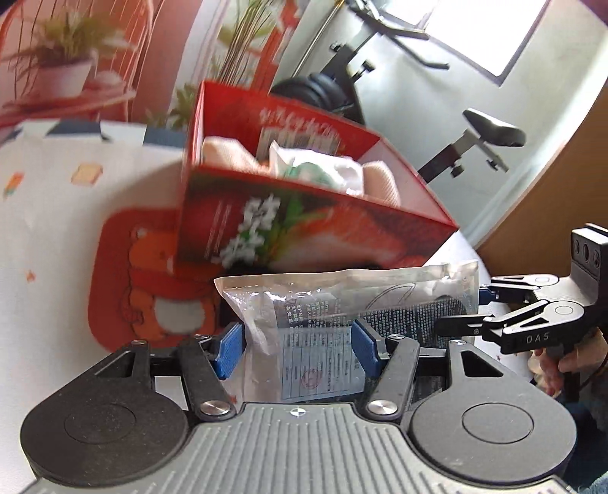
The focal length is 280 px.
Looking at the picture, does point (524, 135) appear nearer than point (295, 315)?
No

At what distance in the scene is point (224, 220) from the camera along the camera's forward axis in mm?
219

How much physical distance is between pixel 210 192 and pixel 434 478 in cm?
20.2

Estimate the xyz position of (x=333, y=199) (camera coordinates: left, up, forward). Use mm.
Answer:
(-28, 47, 230)

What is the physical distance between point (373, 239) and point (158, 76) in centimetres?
73.1

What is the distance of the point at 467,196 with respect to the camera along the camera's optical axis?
1.103 meters

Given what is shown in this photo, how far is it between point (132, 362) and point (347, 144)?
446mm

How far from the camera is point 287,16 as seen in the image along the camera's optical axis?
2.249 feet

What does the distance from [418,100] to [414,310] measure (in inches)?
48.39

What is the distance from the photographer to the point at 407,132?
116.6cm

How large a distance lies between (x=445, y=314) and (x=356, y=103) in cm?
103.2

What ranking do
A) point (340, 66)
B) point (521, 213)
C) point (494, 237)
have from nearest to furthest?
point (521, 213)
point (494, 237)
point (340, 66)

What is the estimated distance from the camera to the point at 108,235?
0.254 meters

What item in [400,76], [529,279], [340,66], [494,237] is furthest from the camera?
[400,76]

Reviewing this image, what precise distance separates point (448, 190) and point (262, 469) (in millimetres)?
1351

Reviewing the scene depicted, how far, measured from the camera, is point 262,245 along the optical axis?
0.824ft

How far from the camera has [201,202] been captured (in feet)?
0.654

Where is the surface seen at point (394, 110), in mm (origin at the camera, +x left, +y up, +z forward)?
(-453, 694, 1170)

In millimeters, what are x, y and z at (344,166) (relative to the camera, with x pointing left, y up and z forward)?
(-57, 114, 341)

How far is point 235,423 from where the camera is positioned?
0.055 m

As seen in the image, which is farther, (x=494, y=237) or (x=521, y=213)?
(x=494, y=237)

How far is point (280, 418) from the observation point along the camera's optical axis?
5.8cm
